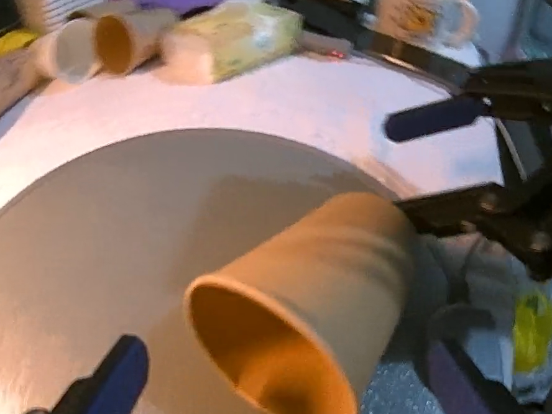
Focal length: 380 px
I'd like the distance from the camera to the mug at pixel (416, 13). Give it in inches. 15.3 in
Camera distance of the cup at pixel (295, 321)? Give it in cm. 9.7 cm
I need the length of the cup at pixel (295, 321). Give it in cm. 8.4 cm
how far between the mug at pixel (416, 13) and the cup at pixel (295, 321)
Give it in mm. 449 mm
